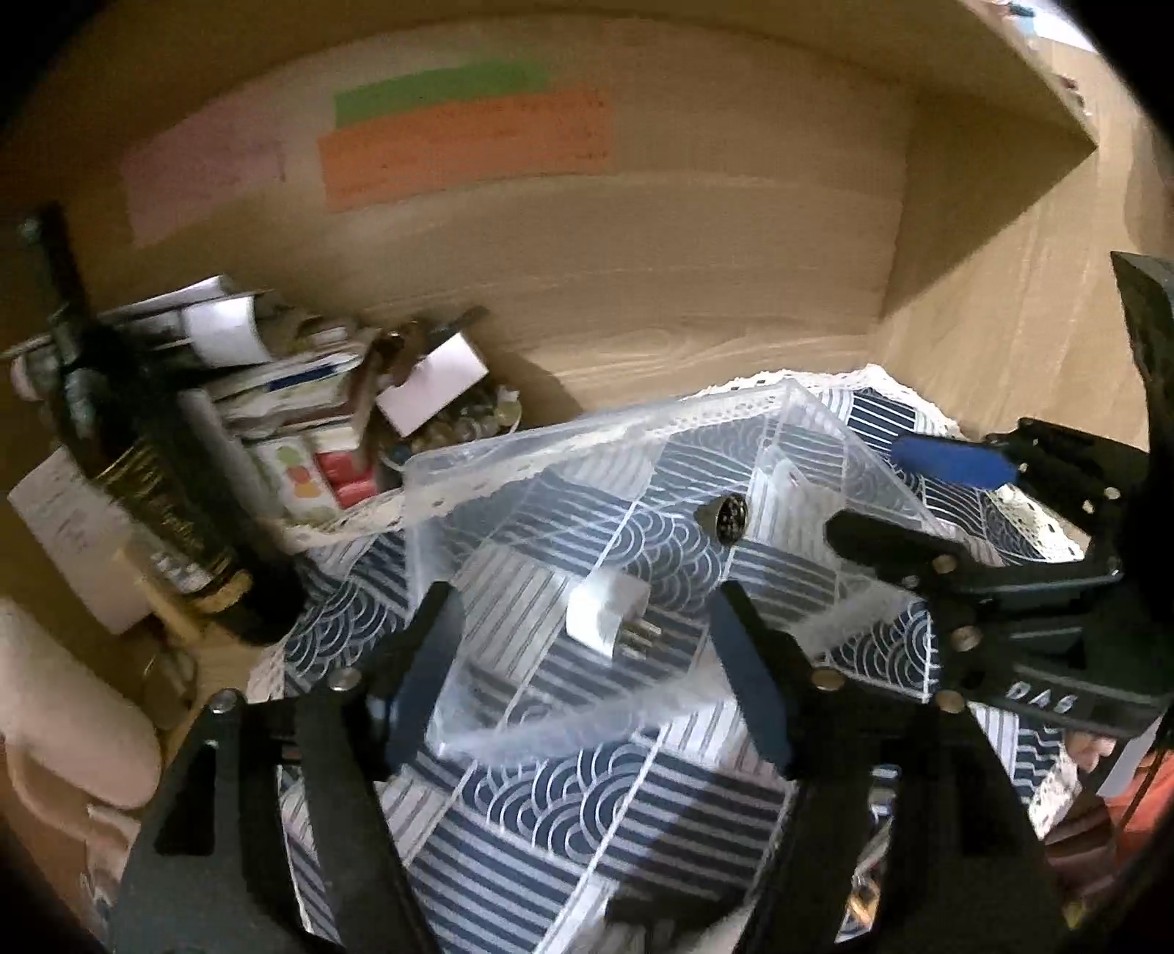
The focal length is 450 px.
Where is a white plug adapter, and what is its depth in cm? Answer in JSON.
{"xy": [606, 613], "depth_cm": 20.3}
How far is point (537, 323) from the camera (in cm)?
34.0
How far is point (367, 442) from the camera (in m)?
0.266
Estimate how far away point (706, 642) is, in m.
0.226
